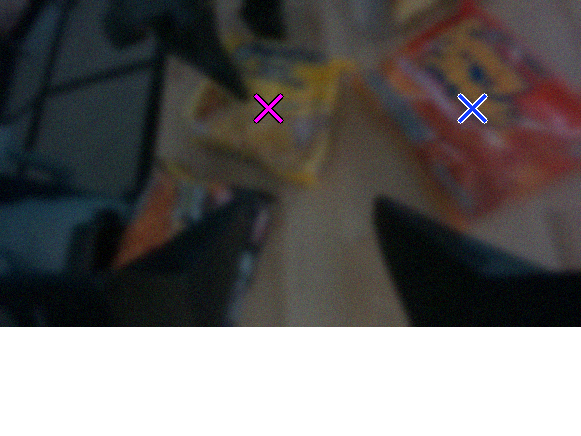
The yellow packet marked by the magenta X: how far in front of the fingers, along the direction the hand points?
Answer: approx. 0.148 meters
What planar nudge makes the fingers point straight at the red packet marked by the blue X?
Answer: right by 0.107 meters and up by 0.022 meters
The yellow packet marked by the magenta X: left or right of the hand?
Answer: left
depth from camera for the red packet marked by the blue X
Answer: approx. 0.189 meters
